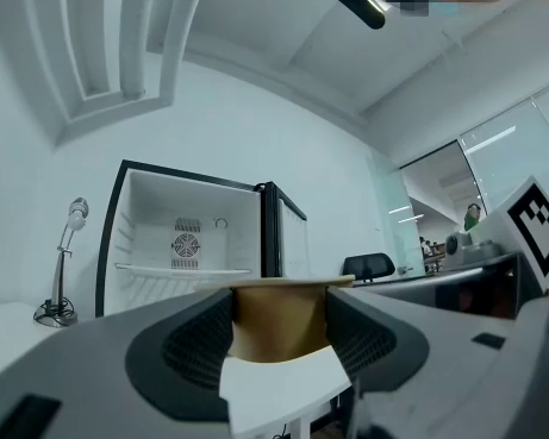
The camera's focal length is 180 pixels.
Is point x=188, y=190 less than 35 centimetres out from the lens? no
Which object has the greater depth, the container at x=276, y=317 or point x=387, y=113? point x=387, y=113
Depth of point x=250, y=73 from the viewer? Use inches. about 55.0 inches
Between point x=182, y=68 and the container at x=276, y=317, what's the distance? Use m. about 1.563 metres
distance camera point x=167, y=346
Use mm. about 45 millimetres
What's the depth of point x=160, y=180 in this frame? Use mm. about 426 millimetres
